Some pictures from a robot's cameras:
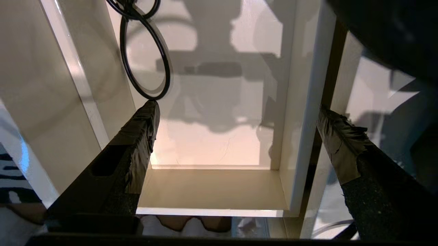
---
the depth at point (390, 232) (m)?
0.075
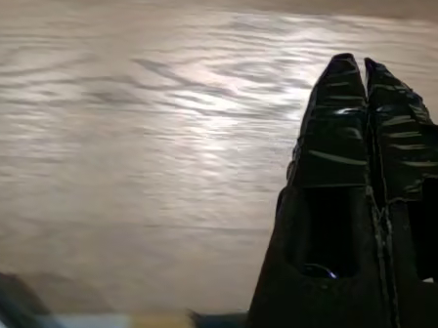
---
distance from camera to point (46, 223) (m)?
0.711
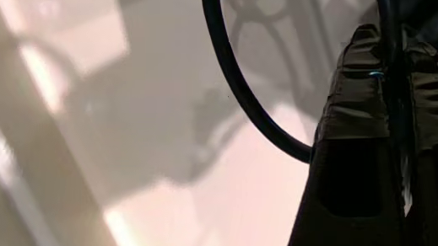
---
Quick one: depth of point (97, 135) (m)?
0.382
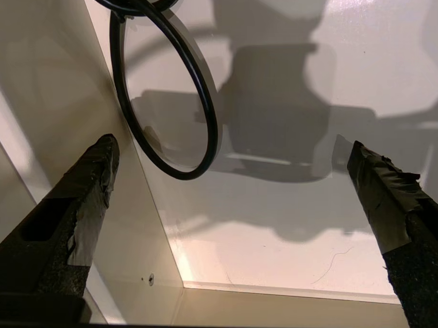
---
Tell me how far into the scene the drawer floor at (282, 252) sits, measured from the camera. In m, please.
0.203
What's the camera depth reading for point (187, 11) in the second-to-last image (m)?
0.345
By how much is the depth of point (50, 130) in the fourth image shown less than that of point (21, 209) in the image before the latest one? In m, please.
0.212
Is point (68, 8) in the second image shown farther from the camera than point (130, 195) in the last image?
Yes
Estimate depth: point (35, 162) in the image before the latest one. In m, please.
0.350
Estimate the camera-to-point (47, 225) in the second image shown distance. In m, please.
0.711
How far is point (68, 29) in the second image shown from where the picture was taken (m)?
0.735
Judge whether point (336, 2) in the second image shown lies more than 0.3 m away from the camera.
Yes
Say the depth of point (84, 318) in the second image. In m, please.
0.707
